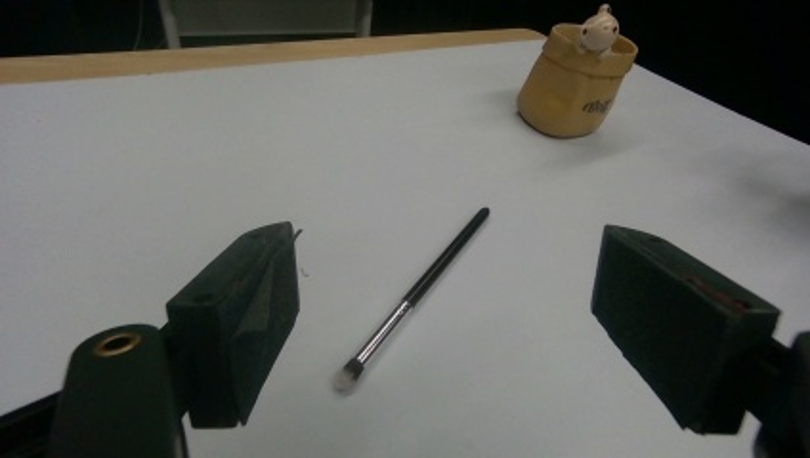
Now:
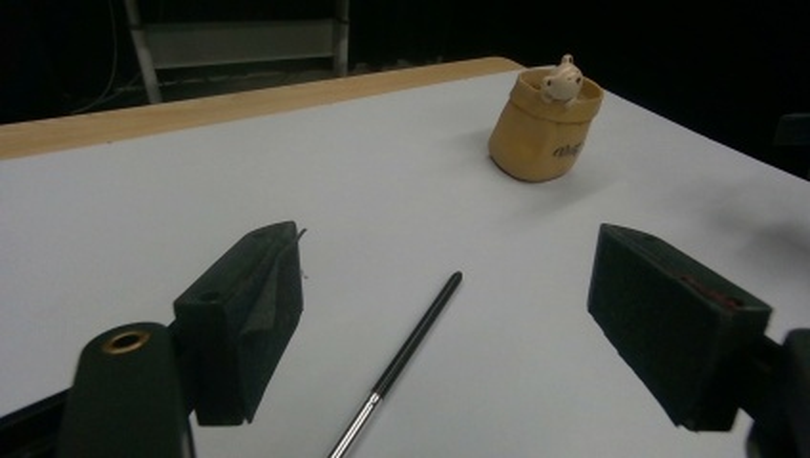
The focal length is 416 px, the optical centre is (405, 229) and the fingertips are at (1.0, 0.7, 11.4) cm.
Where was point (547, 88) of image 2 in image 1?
[582, 38]
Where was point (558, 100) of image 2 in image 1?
[593, 50]
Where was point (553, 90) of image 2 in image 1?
[588, 40]
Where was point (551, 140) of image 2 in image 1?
[582, 94]
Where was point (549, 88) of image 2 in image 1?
[584, 38]
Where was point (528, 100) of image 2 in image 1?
[561, 51]
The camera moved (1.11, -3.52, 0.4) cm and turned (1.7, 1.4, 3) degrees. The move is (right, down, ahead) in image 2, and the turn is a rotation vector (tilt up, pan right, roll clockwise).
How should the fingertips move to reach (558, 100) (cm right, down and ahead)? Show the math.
Match in image 1: (593, 50)
Lens distortion: small
Corrected for the turn = (593, 50) rotated by (-1.7, -1.4, -3) degrees = (570, 57)
Shift in y = 57 − 100 = -43 px
Pixels from centre = 57 − 229 = -172 px
Depth = (focal length × move down − pixels from centre × move ahead) ÷ shift = (416 × (-3.52) − (-172) × 0.4) ÷ (-43) = (-1464.32 − (-68.8)) ÷ (-43) = -1395.52 ÷ (-43) = 32.5 cm
Right of the camera = (x − centre x) × depth ÷ focal length = (558 − 405) × 32.5 ÷ 416 = 12.0 cm
Down from the camera = (y − centre y) × depth ÷ focal length = (100 − 229) × 32.5 ÷ 416 = -10.1 cm
From the fingertips = (right, down, depth) − fingertips = (12.0, -10.1, 32.5) − (1.0, 0.7, 11.4) = (11.0, -10.8, 21.1) cm
Between the fingers? no
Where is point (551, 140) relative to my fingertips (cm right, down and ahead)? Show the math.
Match in image 1: (582, 94)
Lens distortion: small
Corrected for the turn = (582, 94) rotated by (-1.7, -1.4, -3) degrees = (562, 100)
Shift in y = 100 − 140 = -40 px
Pixels from centre = 100 − 229 = -129 px
Depth = (focal length × move down − pixels from centre × move ahead) ÷ shift = (416 × (-3.52) − (-129) × 0.4) ÷ (-40) = (-1464.32 − (-51.6)) ÷ (-40) = -1412.72 ÷ (-40) = 35.3 cm
Right of the camera = (x − centre x) × depth ÷ focal length = (551 − 405) × 35.3 ÷ 416 = 12.4 cm
Down from the camera = (y − centre y) × depth ÷ focal length = (140 − 229) × 35.3 ÷ 416 = -7.6 cm
From the fingertips = (right, down, depth) − fingertips = (12.4, -7.6, 35.3) − (1.0, 0.7, 11.4) = (11.4, -8.3, 23.9) cm
Between the fingers? no
